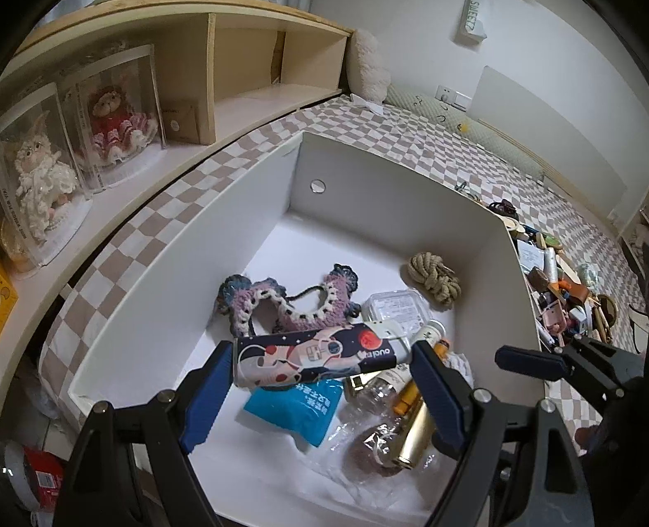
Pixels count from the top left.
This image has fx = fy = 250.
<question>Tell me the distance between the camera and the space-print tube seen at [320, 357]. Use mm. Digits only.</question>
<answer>103</answer>
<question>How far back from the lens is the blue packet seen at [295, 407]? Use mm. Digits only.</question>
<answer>168</answer>
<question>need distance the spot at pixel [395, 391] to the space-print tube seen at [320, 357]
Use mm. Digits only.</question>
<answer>110</answer>
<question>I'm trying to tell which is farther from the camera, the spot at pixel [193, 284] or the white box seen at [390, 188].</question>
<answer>white box seen at [390, 188]</answer>
